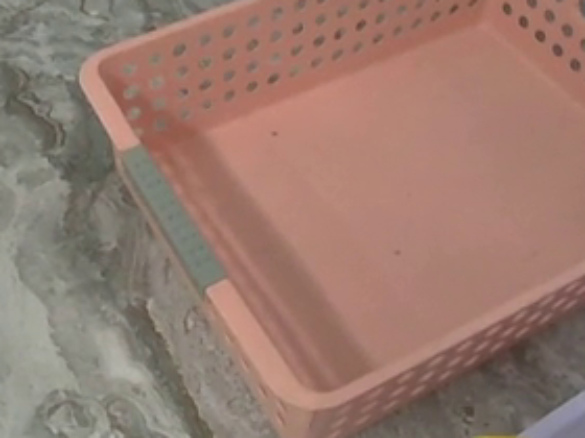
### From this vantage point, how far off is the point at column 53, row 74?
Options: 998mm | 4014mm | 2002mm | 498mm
498mm

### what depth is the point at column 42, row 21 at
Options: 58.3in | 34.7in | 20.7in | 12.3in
20.7in

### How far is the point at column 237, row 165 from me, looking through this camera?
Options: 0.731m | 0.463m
0.463m

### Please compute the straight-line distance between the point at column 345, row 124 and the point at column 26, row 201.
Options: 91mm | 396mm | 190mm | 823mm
190mm

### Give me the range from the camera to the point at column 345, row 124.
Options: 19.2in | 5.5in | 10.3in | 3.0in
19.2in

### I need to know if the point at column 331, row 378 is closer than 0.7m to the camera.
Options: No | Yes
Yes

